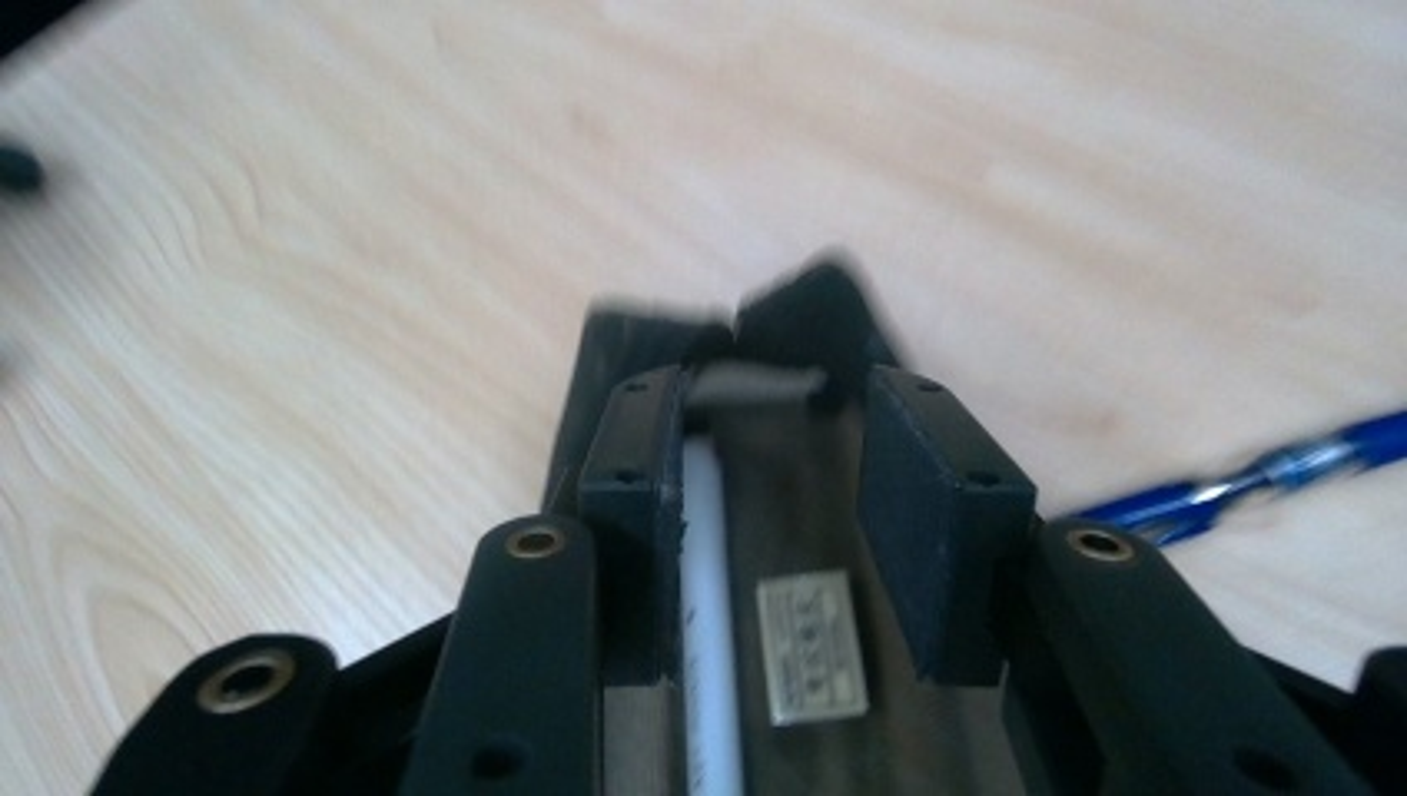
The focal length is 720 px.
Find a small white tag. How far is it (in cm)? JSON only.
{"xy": [814, 661], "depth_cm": 18.0}
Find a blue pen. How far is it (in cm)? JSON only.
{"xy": [1169, 512], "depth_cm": 17.5}
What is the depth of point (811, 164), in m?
0.251
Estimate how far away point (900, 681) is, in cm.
17.5
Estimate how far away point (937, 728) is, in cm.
16.9
